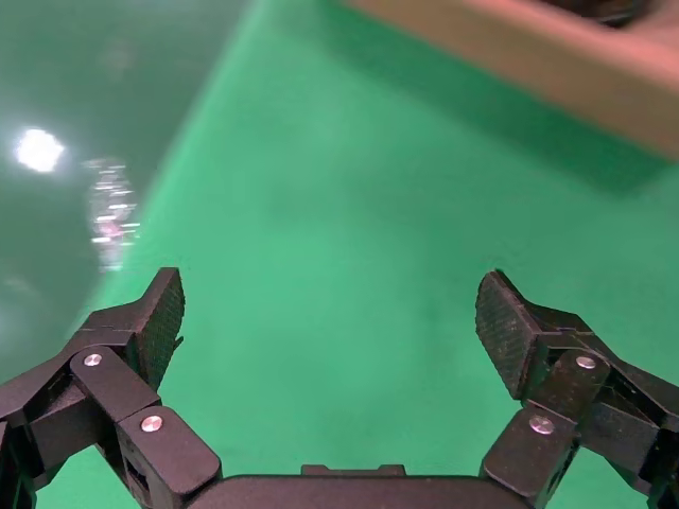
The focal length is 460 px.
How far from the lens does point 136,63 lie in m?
0.24

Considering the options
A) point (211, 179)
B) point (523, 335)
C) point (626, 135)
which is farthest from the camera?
point (211, 179)

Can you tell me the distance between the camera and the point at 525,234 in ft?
0.62

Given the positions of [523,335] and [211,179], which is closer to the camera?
[523,335]

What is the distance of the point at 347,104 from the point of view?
21.1cm

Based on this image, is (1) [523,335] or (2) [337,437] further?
(2) [337,437]

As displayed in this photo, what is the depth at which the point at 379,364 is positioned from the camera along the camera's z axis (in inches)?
7.94

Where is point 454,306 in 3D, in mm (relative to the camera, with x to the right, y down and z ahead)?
(47, 22, 195)

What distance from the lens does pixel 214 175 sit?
0.746ft

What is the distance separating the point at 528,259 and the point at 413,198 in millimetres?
52

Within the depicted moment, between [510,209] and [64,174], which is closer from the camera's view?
[510,209]

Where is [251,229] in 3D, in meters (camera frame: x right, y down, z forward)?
(-0.043, -0.012, 0.221)

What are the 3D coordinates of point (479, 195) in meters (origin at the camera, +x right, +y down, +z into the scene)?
(0.056, -0.024, 0.194)

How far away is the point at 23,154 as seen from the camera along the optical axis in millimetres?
262

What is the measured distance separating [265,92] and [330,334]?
119 mm

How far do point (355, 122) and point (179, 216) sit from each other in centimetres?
10.0

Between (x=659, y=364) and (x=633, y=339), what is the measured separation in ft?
0.04

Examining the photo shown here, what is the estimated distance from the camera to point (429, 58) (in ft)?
0.66

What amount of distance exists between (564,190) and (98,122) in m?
0.24

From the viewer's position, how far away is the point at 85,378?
9.4 centimetres

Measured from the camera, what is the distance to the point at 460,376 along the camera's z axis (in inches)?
7.60

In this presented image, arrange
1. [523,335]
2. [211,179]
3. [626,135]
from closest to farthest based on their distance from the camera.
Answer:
[523,335], [626,135], [211,179]

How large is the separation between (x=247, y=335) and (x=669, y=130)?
18.5cm
